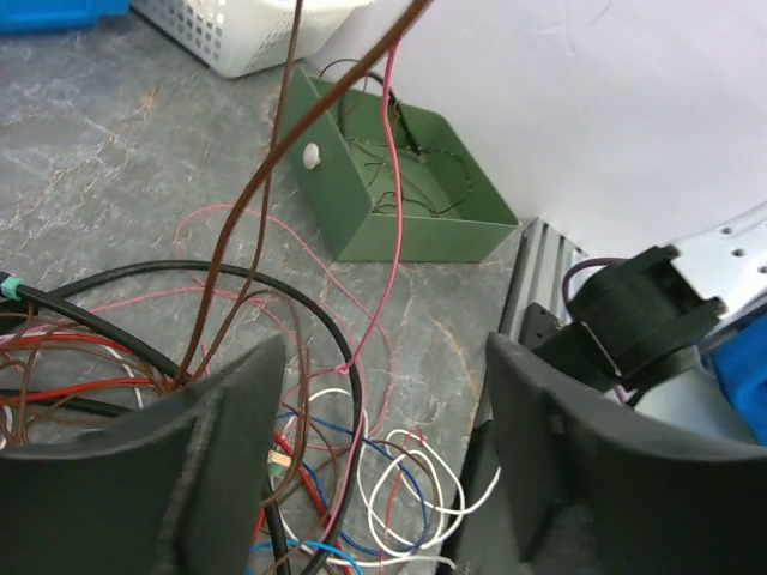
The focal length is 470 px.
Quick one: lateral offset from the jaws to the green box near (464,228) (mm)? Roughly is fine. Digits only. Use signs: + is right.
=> 69
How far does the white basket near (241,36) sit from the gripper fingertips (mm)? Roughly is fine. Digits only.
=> 404
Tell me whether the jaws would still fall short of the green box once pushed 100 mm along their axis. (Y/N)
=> Y
